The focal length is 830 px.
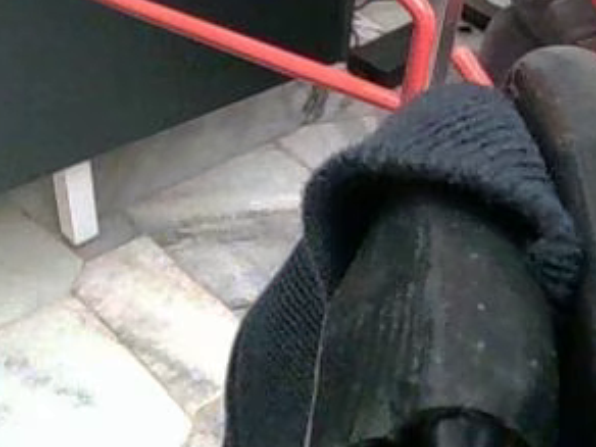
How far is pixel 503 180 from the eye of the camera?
6.1cm

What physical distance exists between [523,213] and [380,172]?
0.01 meters

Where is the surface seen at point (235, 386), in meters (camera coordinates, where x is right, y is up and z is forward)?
(-0.008, -0.023, 0.121)

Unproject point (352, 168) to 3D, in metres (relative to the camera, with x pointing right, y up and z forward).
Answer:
(0.004, 0.004, 0.065)

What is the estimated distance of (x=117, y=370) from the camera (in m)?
1.03

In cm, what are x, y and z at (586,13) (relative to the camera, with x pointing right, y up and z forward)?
(25.4, 18.5, 69.2)

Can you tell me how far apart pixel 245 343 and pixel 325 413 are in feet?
0.20

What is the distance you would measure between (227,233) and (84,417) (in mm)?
337

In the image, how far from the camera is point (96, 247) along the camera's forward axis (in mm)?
1185

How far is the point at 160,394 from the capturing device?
1012 mm

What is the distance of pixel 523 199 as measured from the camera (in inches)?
2.36

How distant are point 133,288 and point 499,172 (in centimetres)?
110.0

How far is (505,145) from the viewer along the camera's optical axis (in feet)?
0.21

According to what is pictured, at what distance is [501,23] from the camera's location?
0.81 m

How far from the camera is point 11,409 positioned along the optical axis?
0.99 metres

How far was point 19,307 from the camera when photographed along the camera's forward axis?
3.612 feet

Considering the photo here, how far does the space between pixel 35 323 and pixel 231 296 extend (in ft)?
0.80
